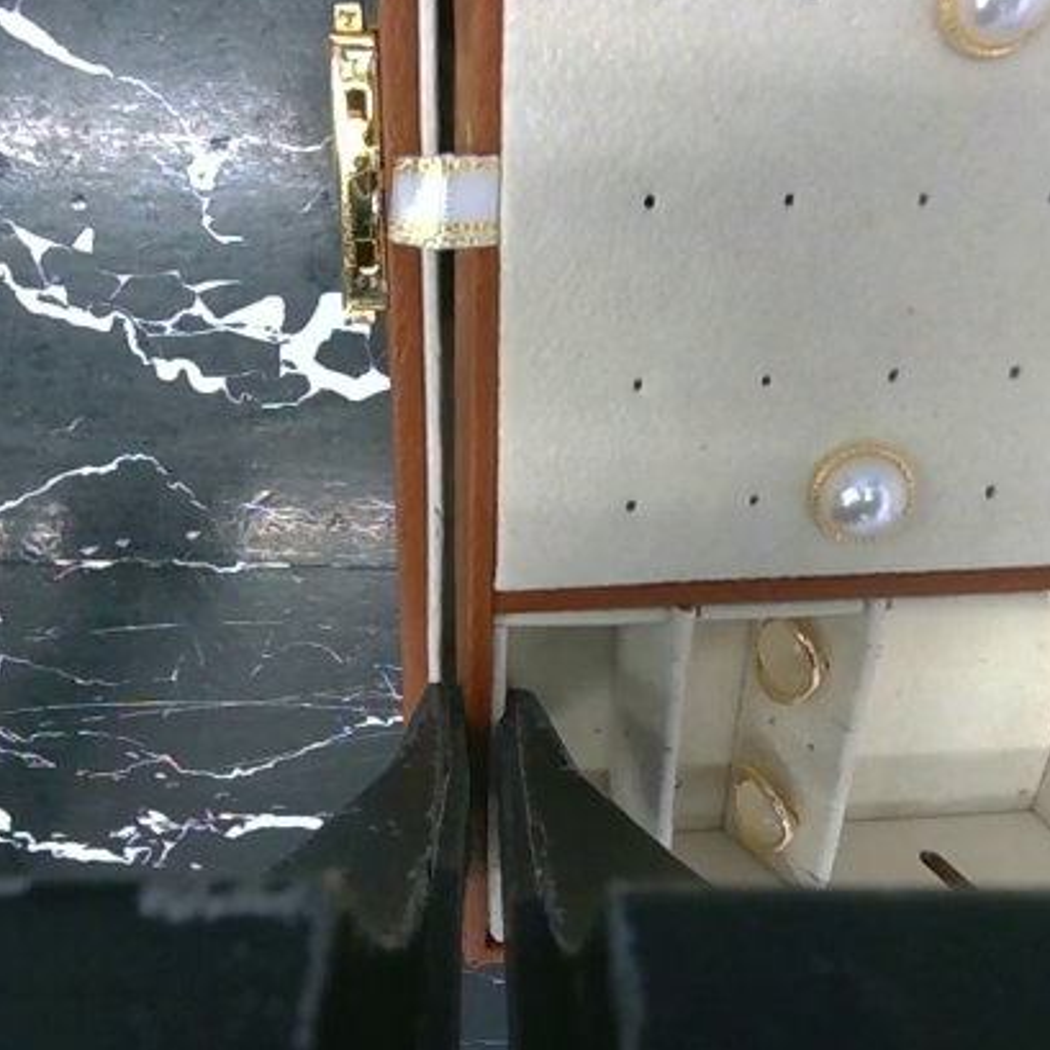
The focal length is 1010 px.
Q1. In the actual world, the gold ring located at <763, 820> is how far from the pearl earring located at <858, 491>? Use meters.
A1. 0.059 metres

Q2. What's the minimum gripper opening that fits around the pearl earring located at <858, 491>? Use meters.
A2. 0.012 metres

